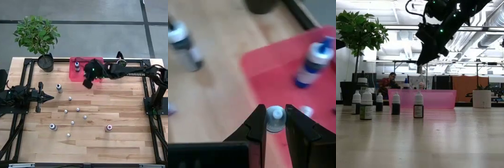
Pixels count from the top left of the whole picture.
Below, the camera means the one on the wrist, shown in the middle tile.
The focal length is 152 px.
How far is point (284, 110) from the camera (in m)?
0.098
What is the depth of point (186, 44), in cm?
23.0
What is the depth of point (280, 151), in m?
0.239
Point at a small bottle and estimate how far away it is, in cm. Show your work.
Pixel: (274, 118)
Opposite edges: (276, 105), (276, 132)
Apparent size = 132 − 105 = 27 px
Physical size ≈ 1.9 cm
Distance = focal length × physical size ÷ apparent size = 152 × 1.9 ÷ 27 = 10.7 cm
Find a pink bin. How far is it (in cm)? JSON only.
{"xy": [268, 65], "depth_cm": 29.9}
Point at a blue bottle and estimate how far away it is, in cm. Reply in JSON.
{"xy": [314, 59], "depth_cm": 20.8}
